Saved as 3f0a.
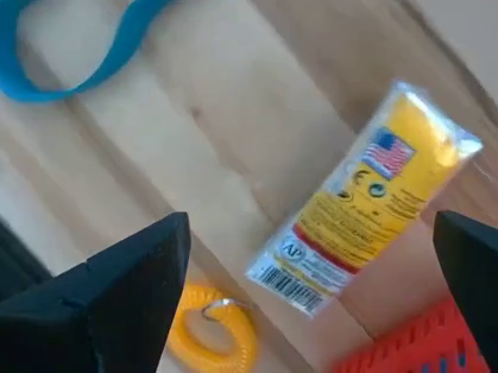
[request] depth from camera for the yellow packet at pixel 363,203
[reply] 129 mm.
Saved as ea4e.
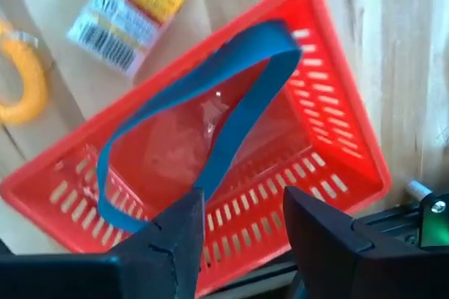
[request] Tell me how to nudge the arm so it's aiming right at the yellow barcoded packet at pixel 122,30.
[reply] Left 59 mm / up 64 mm.
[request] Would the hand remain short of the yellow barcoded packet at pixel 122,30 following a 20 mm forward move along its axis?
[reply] Yes.
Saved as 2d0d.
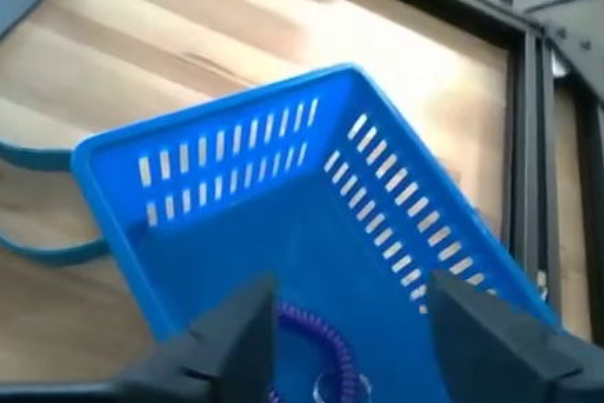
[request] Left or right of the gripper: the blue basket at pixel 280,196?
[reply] Left.
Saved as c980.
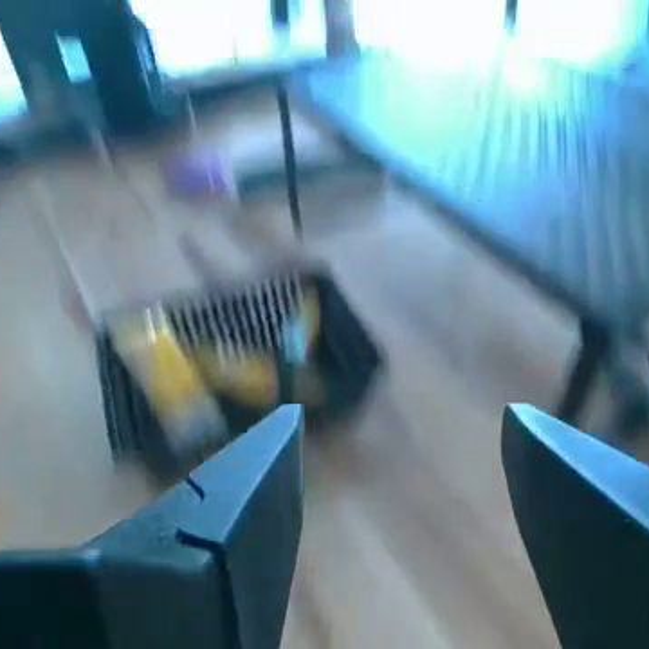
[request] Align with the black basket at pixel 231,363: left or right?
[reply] Left.
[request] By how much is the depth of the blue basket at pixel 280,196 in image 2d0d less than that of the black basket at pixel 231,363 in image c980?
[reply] 166 mm.
